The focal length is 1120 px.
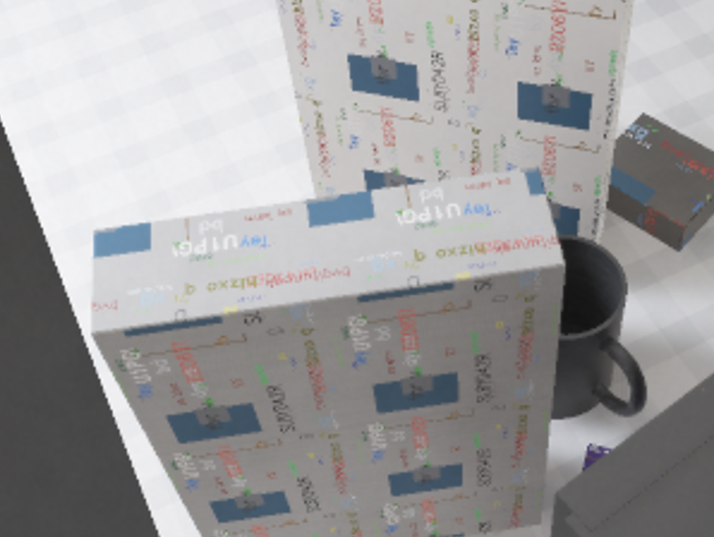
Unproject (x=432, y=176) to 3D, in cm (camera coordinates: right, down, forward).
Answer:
(5.0, -6.1, 73.8)

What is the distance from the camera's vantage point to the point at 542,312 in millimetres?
491

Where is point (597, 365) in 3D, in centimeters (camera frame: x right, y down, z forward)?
(14.9, 6.0, 68.2)

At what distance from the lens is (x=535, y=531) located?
68.2 centimetres

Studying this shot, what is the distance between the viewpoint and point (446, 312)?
483mm

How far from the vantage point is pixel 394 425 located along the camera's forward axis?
55.9cm

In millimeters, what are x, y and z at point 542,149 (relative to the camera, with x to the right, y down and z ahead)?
(115, -73, 684)

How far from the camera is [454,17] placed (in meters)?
0.62

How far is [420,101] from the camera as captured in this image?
684 millimetres

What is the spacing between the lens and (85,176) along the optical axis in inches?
35.10

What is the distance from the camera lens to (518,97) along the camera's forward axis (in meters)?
0.65

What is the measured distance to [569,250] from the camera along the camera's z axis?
2.292ft
